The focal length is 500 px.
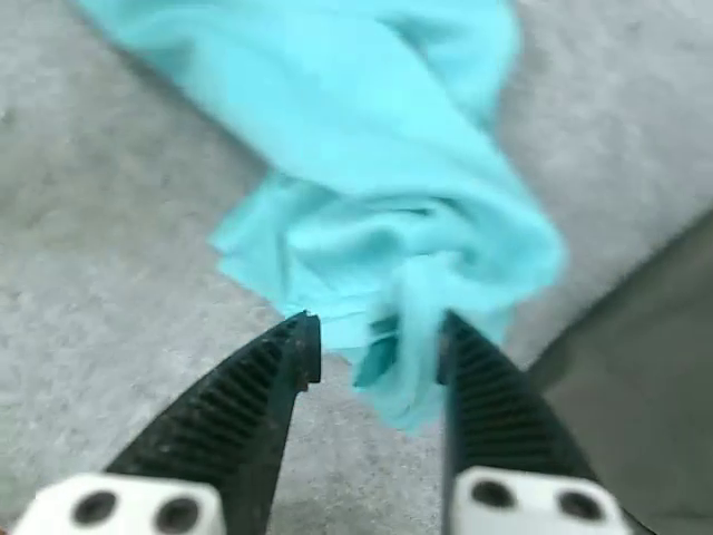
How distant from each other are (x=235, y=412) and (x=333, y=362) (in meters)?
0.145

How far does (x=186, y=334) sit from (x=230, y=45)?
125 mm

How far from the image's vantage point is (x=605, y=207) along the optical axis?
0.729 feet

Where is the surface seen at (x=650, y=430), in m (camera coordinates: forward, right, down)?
(0.234, 0.138, 0.078)

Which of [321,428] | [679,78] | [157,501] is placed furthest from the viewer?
[321,428]

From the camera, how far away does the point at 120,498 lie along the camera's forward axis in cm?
7.3

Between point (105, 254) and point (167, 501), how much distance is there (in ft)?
0.555

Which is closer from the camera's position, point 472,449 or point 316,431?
point 472,449

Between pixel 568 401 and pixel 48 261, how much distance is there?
23.4 cm

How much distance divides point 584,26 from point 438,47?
0.202 feet

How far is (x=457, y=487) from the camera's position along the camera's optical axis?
0.251 feet

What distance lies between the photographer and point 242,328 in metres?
0.232

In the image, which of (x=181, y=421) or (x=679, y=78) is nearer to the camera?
(x=181, y=421)

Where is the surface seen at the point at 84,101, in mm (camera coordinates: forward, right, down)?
(200, -105, -63)

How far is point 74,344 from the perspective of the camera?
22.4cm

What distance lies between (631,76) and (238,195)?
0.552 ft

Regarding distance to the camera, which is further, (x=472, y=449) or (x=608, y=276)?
(x=608, y=276)

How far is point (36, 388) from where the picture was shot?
0.223 metres

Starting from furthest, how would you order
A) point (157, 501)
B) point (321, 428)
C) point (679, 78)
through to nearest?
point (321, 428), point (679, 78), point (157, 501)

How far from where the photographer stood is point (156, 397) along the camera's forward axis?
0.235 m

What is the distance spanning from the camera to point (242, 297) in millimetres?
228

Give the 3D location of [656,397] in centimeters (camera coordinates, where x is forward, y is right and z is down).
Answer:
(23.1, 13.9, 6.2)

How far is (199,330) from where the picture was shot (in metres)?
0.231
